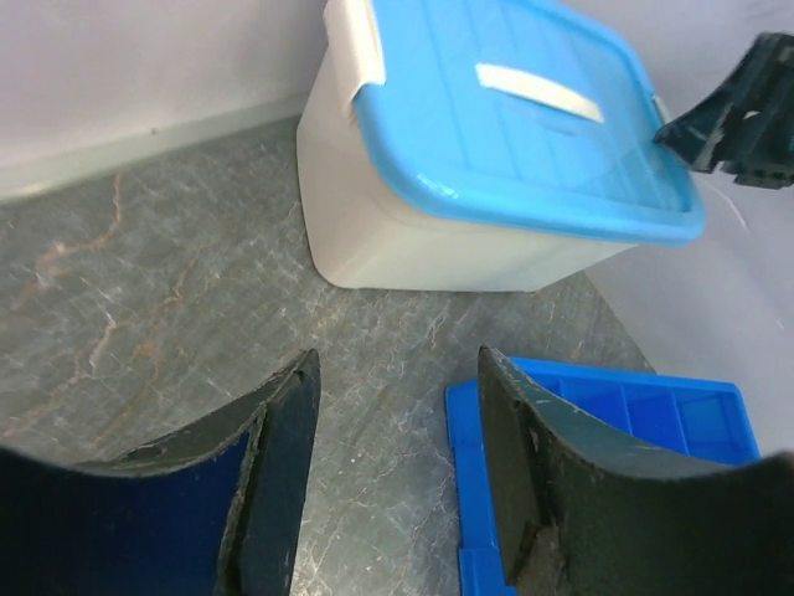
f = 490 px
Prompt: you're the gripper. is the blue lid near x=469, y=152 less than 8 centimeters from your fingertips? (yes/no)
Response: No

